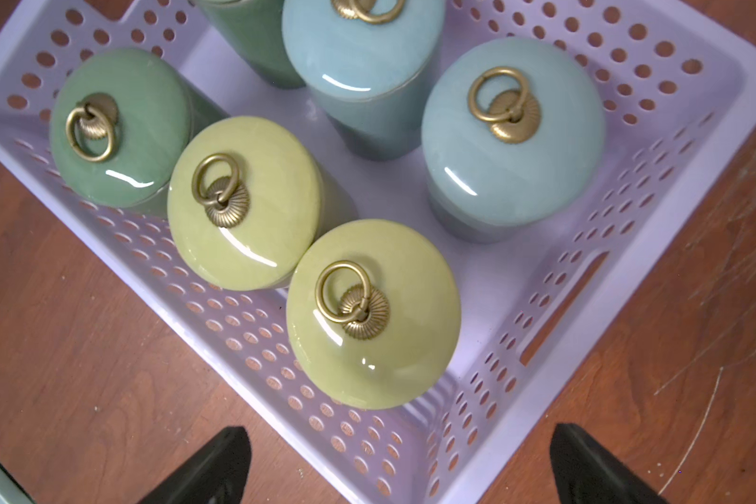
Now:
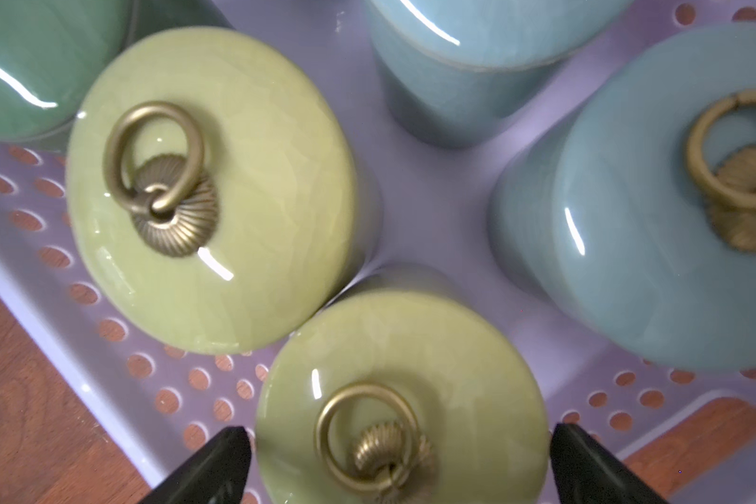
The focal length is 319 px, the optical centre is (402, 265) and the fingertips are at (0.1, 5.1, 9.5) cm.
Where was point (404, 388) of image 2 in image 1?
[360, 262]
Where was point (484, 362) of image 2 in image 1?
[403, 243]
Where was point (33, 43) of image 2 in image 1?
[142, 156]
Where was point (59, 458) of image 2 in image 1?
[154, 464]
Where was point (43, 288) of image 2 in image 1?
[156, 285]
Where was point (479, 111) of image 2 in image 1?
[391, 126]
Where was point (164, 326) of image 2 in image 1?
[227, 271]
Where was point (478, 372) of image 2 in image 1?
[401, 249]
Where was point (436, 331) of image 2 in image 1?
[373, 232]
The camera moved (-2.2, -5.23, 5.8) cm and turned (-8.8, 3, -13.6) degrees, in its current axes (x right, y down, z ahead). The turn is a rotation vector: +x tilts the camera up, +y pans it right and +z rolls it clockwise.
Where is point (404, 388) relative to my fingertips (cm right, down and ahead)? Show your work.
Match in image 1: (360, 262)
Lens distortion: small
Corrected for the turn = (360, 262) rotated by (8.8, -3, 13.6) degrees = (350, 201)
Parallax in y = 201 - 388 = -187 px
Pixels from centre = 201 - 265 = -64 px
Depth = (focal length * move down - pixels from centre * move ahead) / parallax = (319 * (-5.23) - (-64) * 5.8) / (-187) = (-1668.37 - (-371.2)) / (-187) = -1297.17 / (-187) = 6.9 cm
Right of the camera: about 0.0 cm
Down from the camera: about 2.5 cm
From the fingertips = (right, down, depth) - fingertips = (0.0, 2.5, 6.9) - (0.1, 5.1, 9.5) = (-0.1, -2.6, -2.6) cm
Is that point where the fingertips would close? no
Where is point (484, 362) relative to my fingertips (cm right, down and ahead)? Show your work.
Match in image 1: (403, 243)
Lens distortion: small
Corrected for the turn = (403, 243) rotated by (8.8, -3, 13.6) degrees = (397, 192)
Parallax in y = 192 - 362 = -170 px
Pixels from centre = 192 - 265 = -73 px
Depth = (focal length * move down - pixels from centre * move ahead) / parallax = (319 * (-5.23) - (-73) * 5.8) / (-170) = (-1668.37 - (-423.4)) / (-170) = -1244.97 / (-170) = 7.3 cm
Right of the camera = (x - centre x) * depth / focal length = (484 - 402) * 7.3 / 319 = 1.9 cm
Down from the camera = (y - centre y) * depth / focal length = (362 - 265) * 7.3 / 319 = 2.2 cm
From the fingertips = (right, down, depth) - fingertips = (1.9, 2.2, 7.3) - (0.1, 5.1, 9.5) = (1.8, -2.9, -2.2) cm
Is that point where the fingertips would close? no
